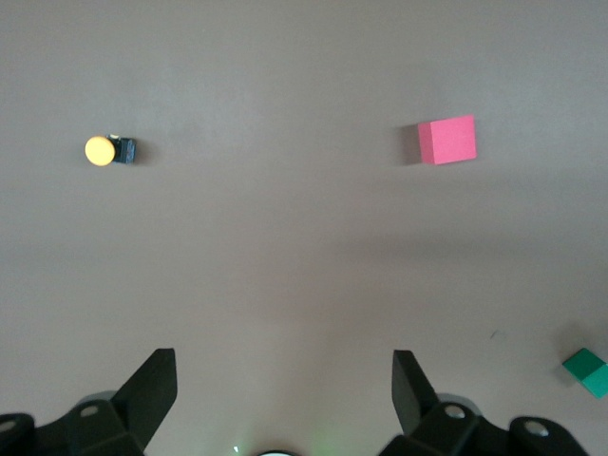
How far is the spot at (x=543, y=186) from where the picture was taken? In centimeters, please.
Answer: 57.8 cm.
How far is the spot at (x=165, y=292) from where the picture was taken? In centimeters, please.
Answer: 62.3 cm.
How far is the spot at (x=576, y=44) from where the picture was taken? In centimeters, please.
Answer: 52.9 cm.
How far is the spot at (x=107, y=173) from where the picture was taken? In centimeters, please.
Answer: 57.6 cm.
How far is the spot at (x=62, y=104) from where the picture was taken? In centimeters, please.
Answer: 55.2 cm.
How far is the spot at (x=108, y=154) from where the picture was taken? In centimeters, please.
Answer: 49.3 cm.
